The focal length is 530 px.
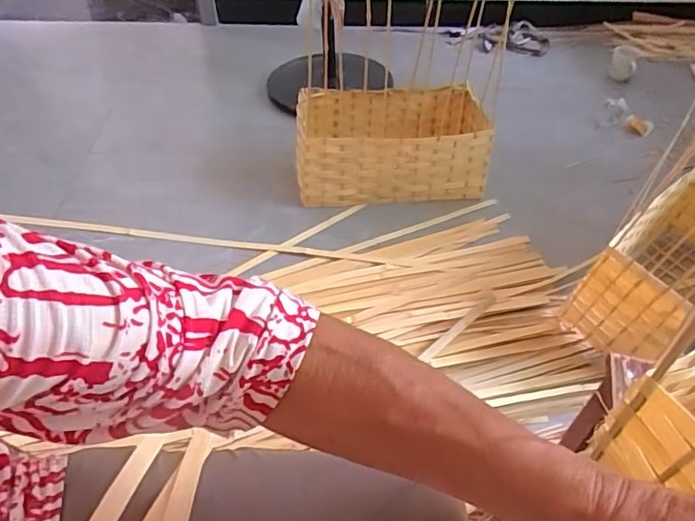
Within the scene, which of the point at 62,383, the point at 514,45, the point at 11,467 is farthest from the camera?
the point at 514,45

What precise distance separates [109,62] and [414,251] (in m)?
1.229

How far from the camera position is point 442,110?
4.214 feet

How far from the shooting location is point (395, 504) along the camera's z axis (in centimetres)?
37.4

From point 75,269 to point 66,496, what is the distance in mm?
225

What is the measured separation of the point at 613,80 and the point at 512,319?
1.104 m

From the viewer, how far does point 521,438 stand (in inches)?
9.95

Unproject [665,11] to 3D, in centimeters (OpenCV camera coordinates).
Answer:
(116.5, -91.3, 191.0)

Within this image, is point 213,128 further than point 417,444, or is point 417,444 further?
point 213,128

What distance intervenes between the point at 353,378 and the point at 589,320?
77.3 cm

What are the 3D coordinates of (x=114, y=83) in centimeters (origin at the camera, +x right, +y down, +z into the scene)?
(-69.2, -52.6, 162.1)

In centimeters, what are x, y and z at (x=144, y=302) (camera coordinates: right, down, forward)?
(-9.4, 1.9, 25.2)

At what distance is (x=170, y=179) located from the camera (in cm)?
139.1

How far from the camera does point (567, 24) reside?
75.78 inches

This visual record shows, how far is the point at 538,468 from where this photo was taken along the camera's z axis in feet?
0.794

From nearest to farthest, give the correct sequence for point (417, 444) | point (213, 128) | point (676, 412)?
point (417, 444) → point (676, 412) → point (213, 128)

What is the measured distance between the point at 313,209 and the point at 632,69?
3.747ft

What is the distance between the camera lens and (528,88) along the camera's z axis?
5.403 ft

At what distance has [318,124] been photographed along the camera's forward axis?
1.271m

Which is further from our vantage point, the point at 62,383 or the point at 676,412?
the point at 676,412

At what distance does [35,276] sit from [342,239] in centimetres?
96.3

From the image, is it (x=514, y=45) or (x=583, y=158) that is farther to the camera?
(x=514, y=45)

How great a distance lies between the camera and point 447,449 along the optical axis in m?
0.257
